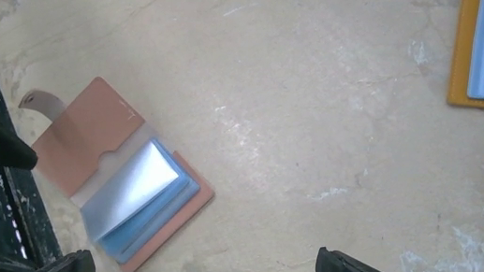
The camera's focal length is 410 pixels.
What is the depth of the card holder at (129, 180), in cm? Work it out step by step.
Real size ≈ 17.3 cm
Opposite edges: (31, 91), (172, 234)
Size in the image = sqrt((172 - 31)^2 + (234 - 91)^2) = 201 px
Distance from the camera = focal length * real size / size in the image = 410 * 17.3 / 201 = 35.3 cm
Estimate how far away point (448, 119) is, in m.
0.304
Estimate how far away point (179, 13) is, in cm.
42.2
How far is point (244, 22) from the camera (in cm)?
39.1
